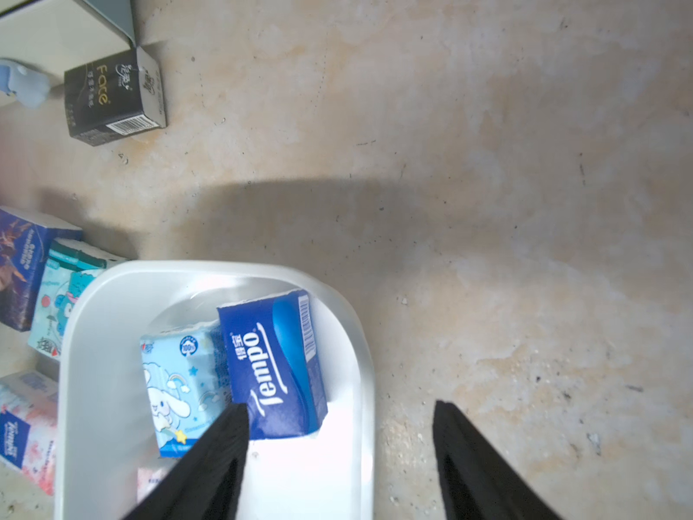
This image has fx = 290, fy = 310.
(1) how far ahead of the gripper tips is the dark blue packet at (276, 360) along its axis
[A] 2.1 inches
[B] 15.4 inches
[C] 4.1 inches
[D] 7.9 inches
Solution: A
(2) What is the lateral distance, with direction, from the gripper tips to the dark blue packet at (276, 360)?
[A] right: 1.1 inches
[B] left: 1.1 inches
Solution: B
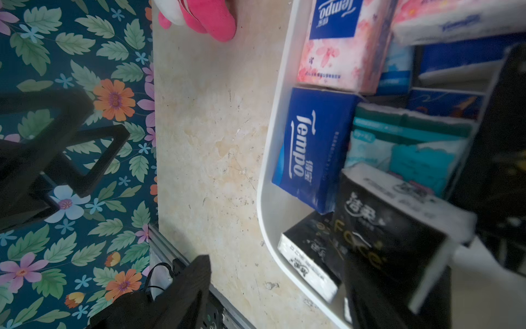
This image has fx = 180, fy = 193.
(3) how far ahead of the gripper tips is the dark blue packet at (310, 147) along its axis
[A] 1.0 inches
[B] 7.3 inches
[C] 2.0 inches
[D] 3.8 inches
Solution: C
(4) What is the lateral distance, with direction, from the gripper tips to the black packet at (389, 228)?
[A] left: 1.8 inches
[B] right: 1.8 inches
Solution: B
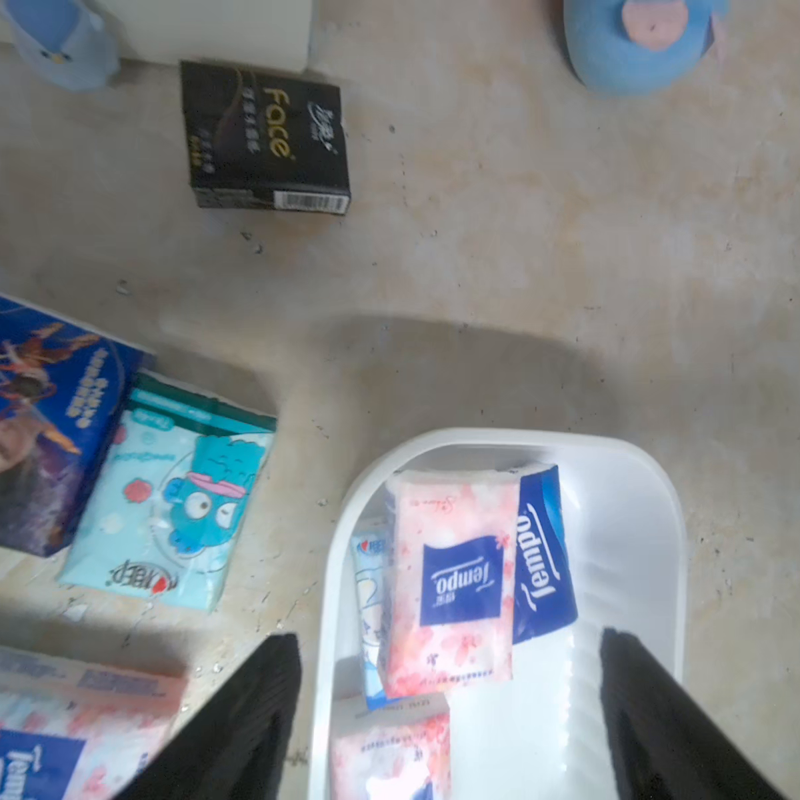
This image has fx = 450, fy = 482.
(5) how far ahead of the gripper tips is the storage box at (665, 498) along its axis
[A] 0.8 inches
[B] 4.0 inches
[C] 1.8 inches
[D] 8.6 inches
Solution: B
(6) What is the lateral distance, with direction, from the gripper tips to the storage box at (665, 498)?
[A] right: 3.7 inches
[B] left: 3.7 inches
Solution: A
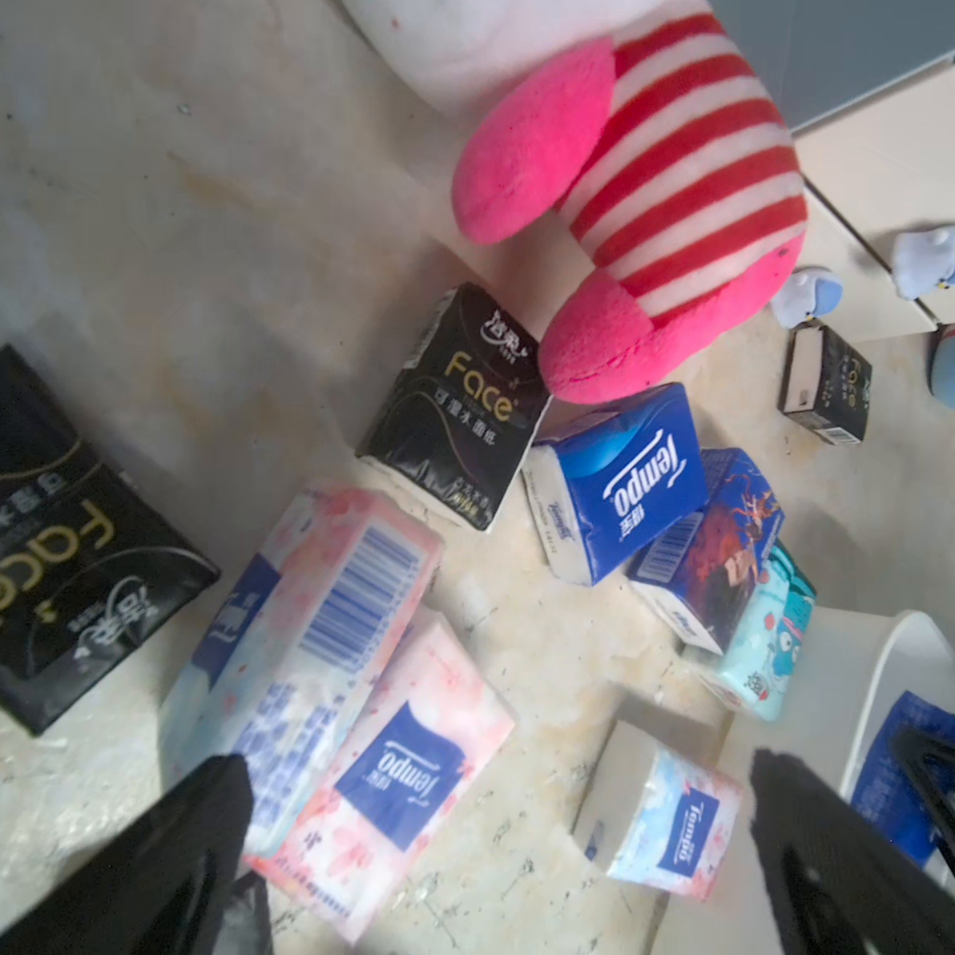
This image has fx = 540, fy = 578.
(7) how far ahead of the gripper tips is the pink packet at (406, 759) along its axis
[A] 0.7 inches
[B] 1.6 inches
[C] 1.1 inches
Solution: B
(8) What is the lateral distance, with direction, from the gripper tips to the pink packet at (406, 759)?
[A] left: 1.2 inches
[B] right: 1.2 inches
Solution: A
